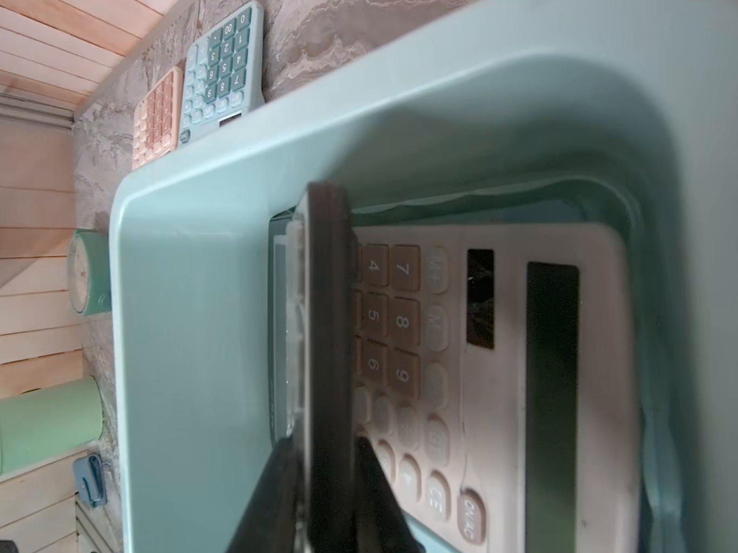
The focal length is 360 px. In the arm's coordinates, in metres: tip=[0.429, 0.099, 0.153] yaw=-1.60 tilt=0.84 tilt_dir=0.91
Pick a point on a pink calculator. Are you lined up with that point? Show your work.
Pink calculator: pixel (475, 349)
Where the gripper would land, going straight down: (441, 383)
Offset right in the image ≈ 0.014 m
Offset up in the image ≈ 0.015 m
Image right, in the arm's axes = (cos(yaw), sin(yaw)) = (cos(-1.60), sin(-1.60)) = (-0.029, -1.000)
Image up, in the arm's axes = (-sin(yaw), cos(yaw)) = (1.000, -0.029)
Move = offset right × image right + offset up × image up = 0.014 × (-0.029, -1.000) + 0.015 × (1.000, -0.029) = (0.015, -0.014) m
Target = tip + move = (0.429, 0.099) + (0.015, -0.014) = (0.444, 0.085) m
Distance to move = √(0.015² + (-0.014)²) = 0.021 m
Lined up (within 0.02 m)? 0.021 ≥ 0.02, so no
